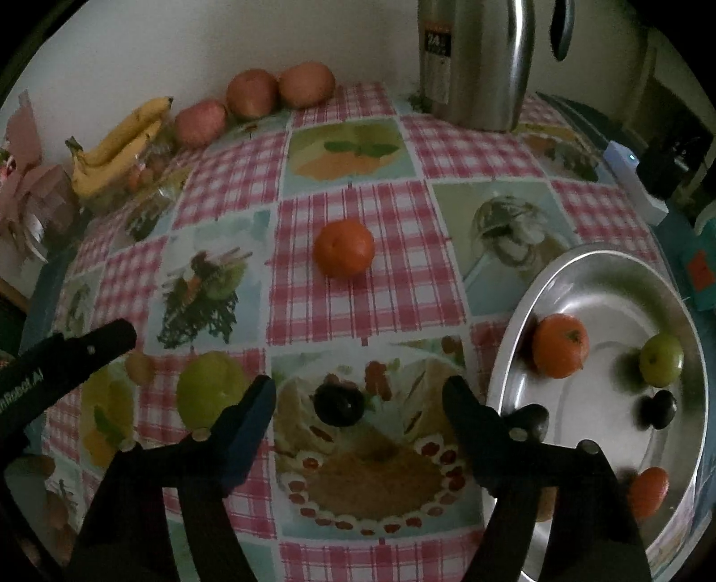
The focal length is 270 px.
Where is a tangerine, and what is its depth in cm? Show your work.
Pixel: (343, 247)
Endpoints: (311, 258), (374, 242)
Span in pixels = √((374 - 311)² + (258 - 242)²) = 65 px
Actual span ≈ 3.8 cm
Distance from the camera = focal length · actual span / span in pixels = 270 · 3.8 / 65 = 15.8 cm
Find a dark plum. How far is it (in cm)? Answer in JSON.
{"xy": [338, 404], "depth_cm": 12.6}
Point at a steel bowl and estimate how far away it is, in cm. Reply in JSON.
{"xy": [537, 287], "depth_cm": 12.2}
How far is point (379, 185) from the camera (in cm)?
20.4
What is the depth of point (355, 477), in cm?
12.8
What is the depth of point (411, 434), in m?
0.13
